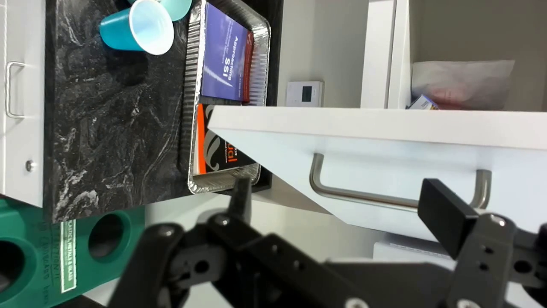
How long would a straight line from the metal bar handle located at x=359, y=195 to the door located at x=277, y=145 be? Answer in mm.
~68 mm
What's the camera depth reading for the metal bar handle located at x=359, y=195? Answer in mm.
It's 206 mm away.
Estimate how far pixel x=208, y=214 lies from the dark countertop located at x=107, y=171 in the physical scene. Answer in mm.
The distance is about 356 mm.
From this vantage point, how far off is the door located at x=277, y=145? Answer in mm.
Looks like 233 mm.
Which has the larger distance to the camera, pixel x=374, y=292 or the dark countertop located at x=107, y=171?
The farther one is the dark countertop located at x=107, y=171.
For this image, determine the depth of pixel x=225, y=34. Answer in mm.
I'd say 874 mm.
